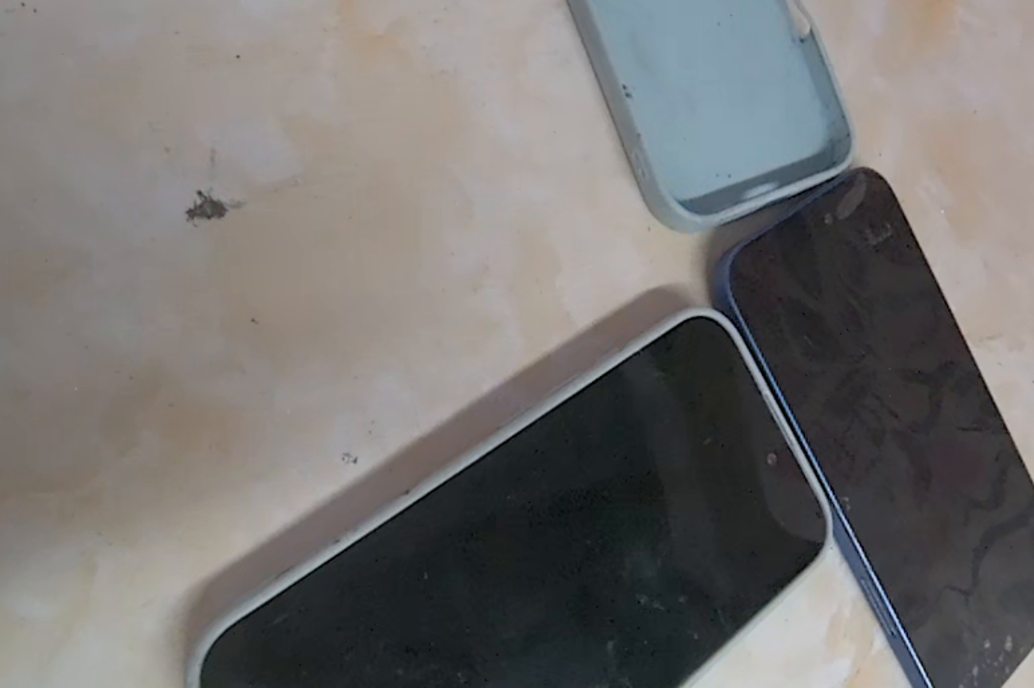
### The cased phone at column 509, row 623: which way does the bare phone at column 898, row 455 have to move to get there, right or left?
left

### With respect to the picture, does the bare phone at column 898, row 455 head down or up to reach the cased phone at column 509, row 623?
down

